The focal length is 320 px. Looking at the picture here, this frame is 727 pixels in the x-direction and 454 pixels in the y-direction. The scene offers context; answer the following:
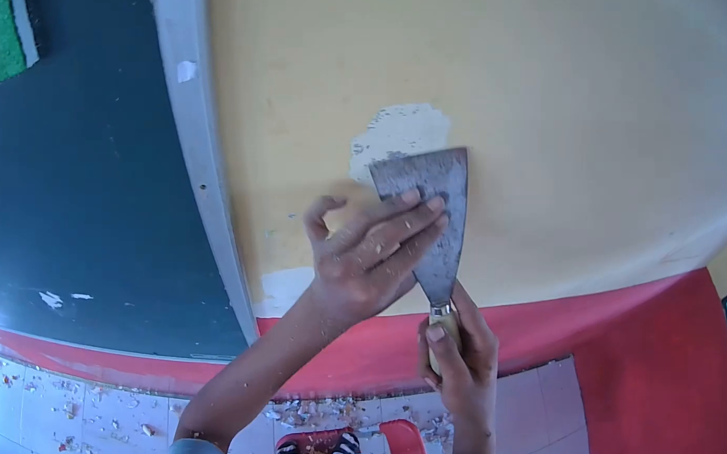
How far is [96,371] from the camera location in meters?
1.155

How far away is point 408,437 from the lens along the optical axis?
95.0cm

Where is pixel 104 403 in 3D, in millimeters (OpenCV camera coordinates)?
(-1406, 992, 1154)

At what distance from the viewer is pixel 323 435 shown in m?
1.135

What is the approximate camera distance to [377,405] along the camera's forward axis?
1.592m

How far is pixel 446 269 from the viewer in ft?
0.818

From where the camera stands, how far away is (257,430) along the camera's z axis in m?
1.351

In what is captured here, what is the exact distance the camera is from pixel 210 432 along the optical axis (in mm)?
271

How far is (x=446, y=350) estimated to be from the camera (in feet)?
0.783

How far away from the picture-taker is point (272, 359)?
27.9 centimetres

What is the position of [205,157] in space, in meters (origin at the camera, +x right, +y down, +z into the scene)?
(-0.097, -0.044, 0.181)

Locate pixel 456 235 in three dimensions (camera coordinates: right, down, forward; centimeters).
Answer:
(7.2, 0.6, 24.2)
